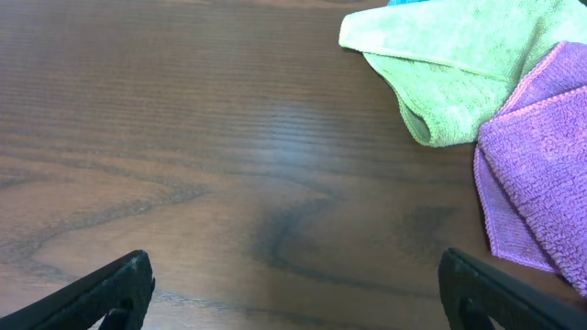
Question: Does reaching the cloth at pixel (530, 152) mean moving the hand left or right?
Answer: right

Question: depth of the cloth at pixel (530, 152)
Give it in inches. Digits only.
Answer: 7.2

